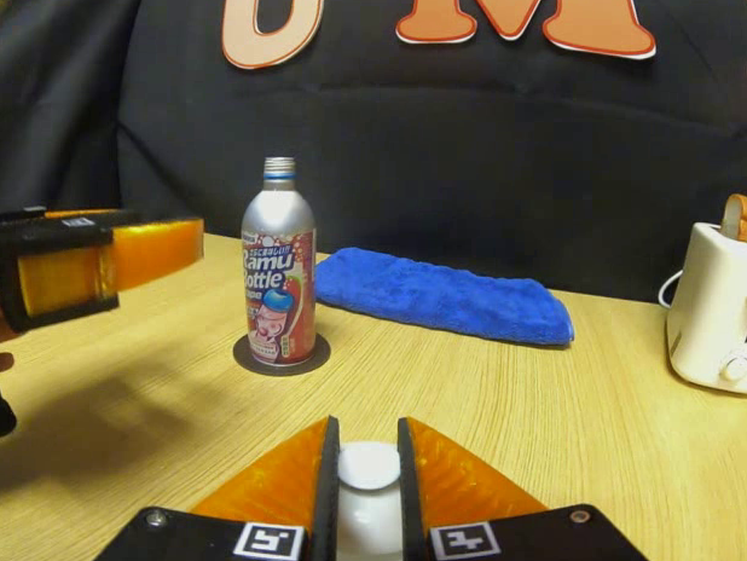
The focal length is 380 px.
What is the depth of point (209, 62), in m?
0.655
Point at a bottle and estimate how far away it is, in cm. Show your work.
Position in the image: (279, 266)
Endpoints: (243, 263), (315, 262)
Span in the image = √((315 − 243)² + (263 − 262)²) = 72 px
Physical span ≈ 5.9 cm
Depth = focal length × physical span / span in the image = 380 × 5.9 / 72 = 31.1 cm
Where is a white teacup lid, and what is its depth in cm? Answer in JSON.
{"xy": [369, 520], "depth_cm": 9.3}
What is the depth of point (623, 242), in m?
0.459
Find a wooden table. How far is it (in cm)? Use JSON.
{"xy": [578, 441], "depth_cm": 22.7}
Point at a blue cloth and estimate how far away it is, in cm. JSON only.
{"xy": [445, 296], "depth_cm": 47.1}
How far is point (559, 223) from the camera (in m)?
0.495
